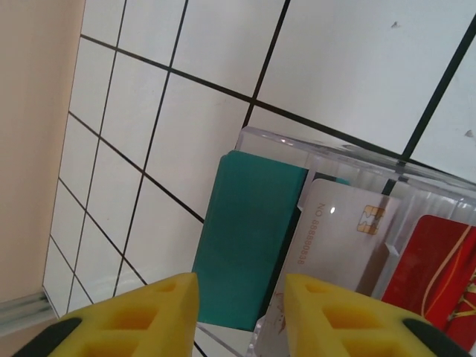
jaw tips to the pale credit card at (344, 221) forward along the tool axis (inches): 1
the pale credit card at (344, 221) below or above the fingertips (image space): above
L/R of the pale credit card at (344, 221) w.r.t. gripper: right
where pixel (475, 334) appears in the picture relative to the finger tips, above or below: below
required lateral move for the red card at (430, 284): right
